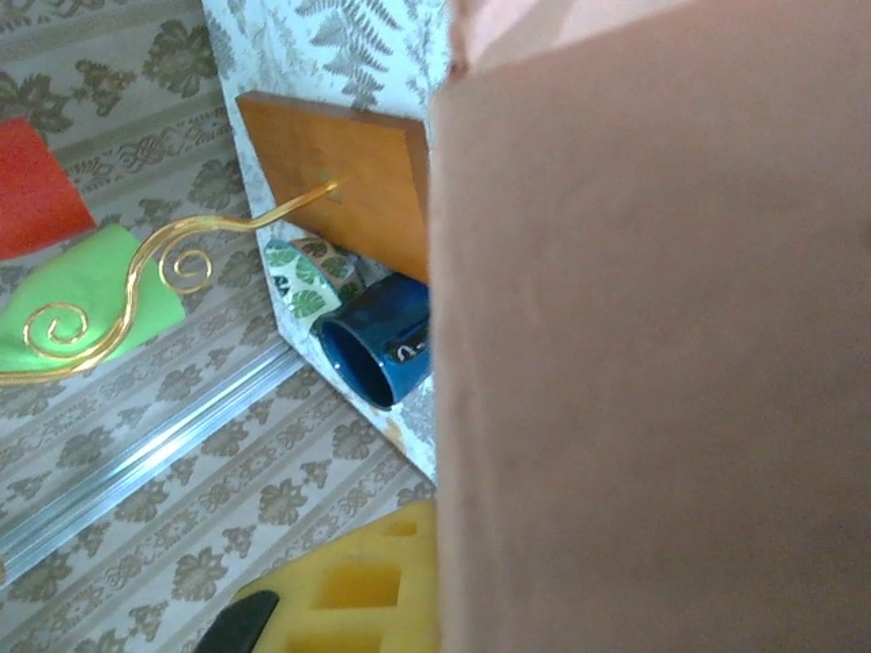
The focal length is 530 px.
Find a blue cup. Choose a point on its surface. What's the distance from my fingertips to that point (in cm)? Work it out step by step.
Where the fingertips would meet: at (446, 528), depth ≈ 9.3 cm
Blue cup: at (383, 340), depth ≈ 37.8 cm
Forward = object depth − fingertip depth = 37.8 − 9.3 = 28.5 cm
Right of the fingertips ≈ -4.1 cm
Down from the fingertips ≈ -2.5 cm
Straight-line distance = √(forward² + right² + down²) = √(28.5² + (-4.1)² + (-2.5)²) = 28.9 cm
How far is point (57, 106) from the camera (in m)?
0.41
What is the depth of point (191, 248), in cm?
60.4
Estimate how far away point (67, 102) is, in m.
0.42
